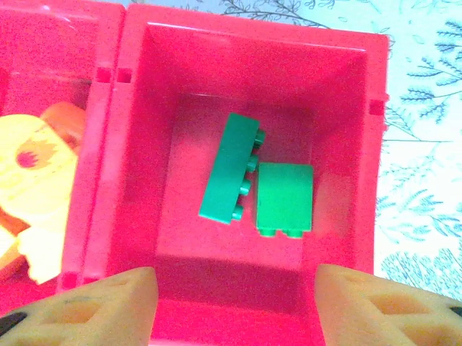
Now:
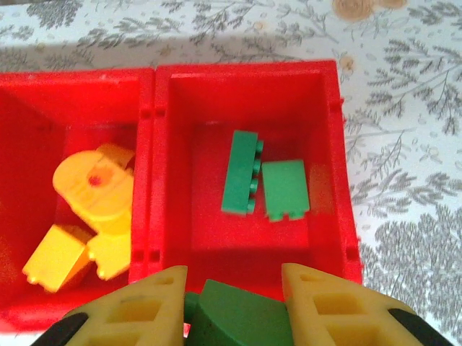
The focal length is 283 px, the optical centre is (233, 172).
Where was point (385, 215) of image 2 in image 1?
[397, 243]
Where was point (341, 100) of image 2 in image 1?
[386, 97]
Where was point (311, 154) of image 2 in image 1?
[325, 160]
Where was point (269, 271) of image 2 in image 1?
[248, 291]
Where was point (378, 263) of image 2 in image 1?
hidden
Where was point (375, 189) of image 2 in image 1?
[391, 210]
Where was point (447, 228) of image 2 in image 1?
out of view
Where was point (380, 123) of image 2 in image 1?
[413, 128]
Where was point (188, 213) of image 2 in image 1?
[157, 209]
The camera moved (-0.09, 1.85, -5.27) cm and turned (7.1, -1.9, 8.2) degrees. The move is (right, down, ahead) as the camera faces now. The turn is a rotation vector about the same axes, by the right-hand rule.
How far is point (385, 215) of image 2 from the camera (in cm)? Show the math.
Match in image 1: (397, 243)
Lens distortion: small
Corrected for the turn = (397, 243) rotated by (-7.1, 1.9, -8.2) degrees = (427, 257)
Shift in x = 427 - 385 = 42 px
Pixels from centre = 427 - 233 = 194 px
Depth = (focal length * move right - pixels from centre * move ahead) / shift = (283 * (-0.09) - 194 * (-5.27)) / 42 = (-25.47 - (-1022.38)) / 42 = 996.91 / 42 = 23.7 cm
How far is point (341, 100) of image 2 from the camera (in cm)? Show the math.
Match in image 1: (386, 97)
Lens distortion: small
Corrected for the turn = (386, 97) rotated by (-7.1, 1.9, -8.2) degrees = (384, 111)
Shift in x = 384 - 341 = 43 px
Pixels from centre = 384 - 233 = 151 px
Depth = (focal length * move right - pixels from centre * move ahead) / shift = (283 * (-0.09) - 151 * (-5.27)) / 43 = (-25.47 - (-795.77)) / 43 = 770.3 / 43 = 17.9 cm
